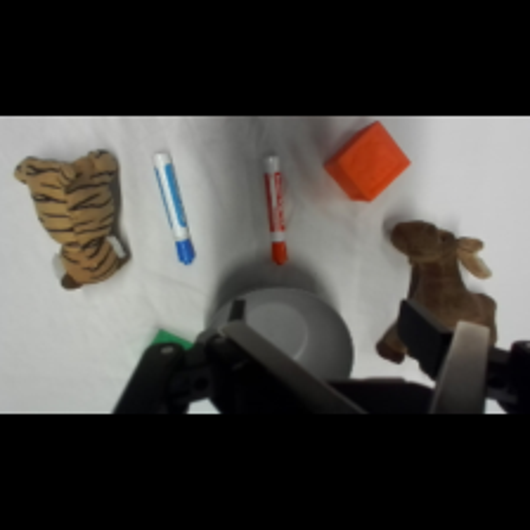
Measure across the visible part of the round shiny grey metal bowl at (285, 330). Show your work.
Actual size ≈ 13.9 cm
Edge pixels: (255, 291), (352, 363)
Apparent size = √((352 - 255)² + (363 - 291)²) = 121 px
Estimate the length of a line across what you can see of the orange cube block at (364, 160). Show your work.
Actual size ≈ 5.7 cm
Edge pixels: (348, 142), (386, 185)
Apparent size = √((386 - 348)² + (185 - 142)²) = 57 px
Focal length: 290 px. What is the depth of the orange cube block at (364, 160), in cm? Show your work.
Depth = focal length × actual size / apparent size = 290 × 5.7 / 57 = 29.0 cm
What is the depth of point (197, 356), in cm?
10.5
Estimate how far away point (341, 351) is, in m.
0.34
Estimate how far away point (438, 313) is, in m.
0.32
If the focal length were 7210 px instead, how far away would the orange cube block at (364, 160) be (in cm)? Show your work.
Depth = focal length × actual size / apparent size = 7210 × 5.7 / 57 = 721.0 cm
